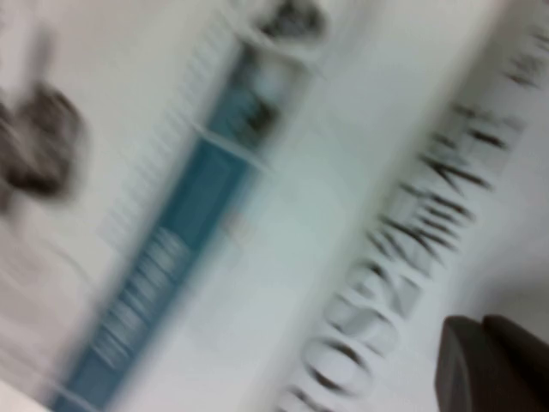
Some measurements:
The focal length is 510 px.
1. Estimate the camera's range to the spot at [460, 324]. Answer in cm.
11.0 centimeters
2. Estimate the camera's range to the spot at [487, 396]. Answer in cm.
8.3 centimeters
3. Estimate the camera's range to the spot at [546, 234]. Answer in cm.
11.8 centimeters
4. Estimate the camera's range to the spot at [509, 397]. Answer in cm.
8.3 centimeters
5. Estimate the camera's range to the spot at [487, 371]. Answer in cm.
9.0 centimeters
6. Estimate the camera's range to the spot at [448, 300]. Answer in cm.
12.8 centimeters
